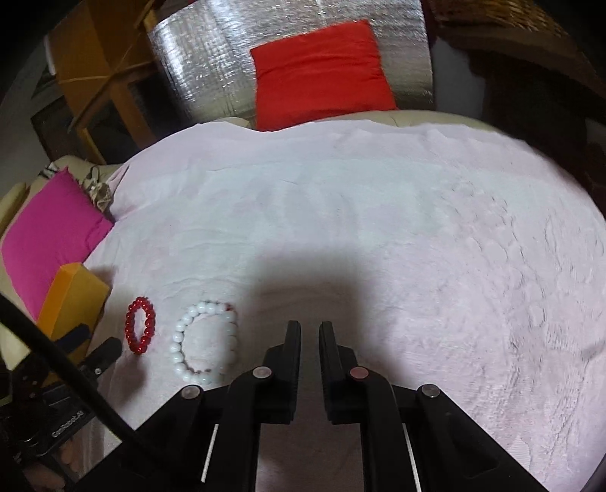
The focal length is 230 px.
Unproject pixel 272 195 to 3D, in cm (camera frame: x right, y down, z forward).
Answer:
(-3.9, -8.2, 25.8)

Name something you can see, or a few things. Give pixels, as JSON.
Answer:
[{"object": "red bracelet", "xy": [140, 330]}, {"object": "white bracelet", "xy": [206, 343]}]

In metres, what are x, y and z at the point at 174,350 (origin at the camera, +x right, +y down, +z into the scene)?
(-0.109, 0.069, 0.161)

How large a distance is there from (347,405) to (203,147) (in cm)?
52.2

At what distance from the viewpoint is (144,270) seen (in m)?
0.246

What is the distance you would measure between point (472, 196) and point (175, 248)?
0.335m

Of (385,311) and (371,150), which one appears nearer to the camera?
(385,311)

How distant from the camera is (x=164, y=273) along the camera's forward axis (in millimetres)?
226

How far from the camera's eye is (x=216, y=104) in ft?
2.409

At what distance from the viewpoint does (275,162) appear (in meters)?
0.319

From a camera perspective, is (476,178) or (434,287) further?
(476,178)

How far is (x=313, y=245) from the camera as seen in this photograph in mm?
191

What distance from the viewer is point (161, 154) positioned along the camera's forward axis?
47.1 cm

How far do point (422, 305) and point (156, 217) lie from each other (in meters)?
0.418

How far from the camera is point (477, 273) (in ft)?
0.459

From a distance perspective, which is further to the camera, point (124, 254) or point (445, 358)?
point (124, 254)

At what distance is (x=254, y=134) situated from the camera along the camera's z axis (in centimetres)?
46.7

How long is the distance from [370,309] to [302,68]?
2.316ft
